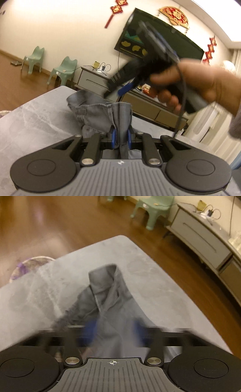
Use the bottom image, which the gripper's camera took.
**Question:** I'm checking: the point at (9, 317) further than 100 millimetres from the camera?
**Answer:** Yes

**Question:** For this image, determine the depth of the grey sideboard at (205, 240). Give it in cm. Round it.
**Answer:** 99 centimetres

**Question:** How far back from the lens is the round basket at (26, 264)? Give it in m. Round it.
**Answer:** 0.50 metres

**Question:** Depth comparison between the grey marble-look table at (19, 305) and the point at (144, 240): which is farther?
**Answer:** The point at (144, 240)

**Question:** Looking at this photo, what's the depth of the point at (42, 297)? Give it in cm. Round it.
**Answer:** 24 centimetres

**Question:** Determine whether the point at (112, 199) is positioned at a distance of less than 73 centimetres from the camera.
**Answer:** No

